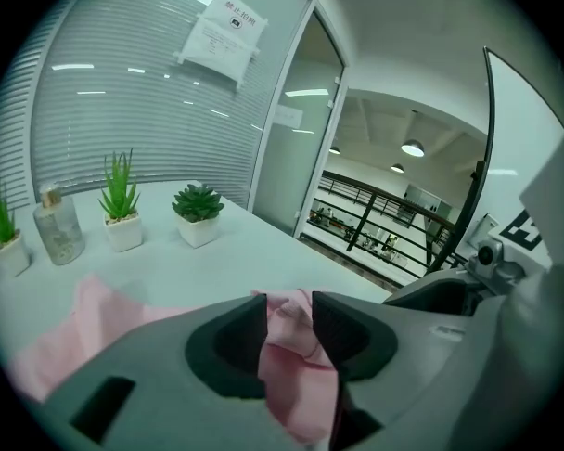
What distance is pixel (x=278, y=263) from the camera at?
Roughly 21.1 cm.

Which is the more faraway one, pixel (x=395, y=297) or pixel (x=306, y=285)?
That would be pixel (x=306, y=285).

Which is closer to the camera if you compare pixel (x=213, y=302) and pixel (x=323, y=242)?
It looks like pixel (x=213, y=302) is nearer.

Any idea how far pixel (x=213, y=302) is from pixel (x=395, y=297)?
That's roughly 18.6 cm.

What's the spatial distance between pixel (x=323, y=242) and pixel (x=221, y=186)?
Close to 150.7 cm.

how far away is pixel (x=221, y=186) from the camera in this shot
73.5 cm from the camera.

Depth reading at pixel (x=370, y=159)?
I'd estimate 361.0 cm.

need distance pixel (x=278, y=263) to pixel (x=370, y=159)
They're about 482.2 cm apart.

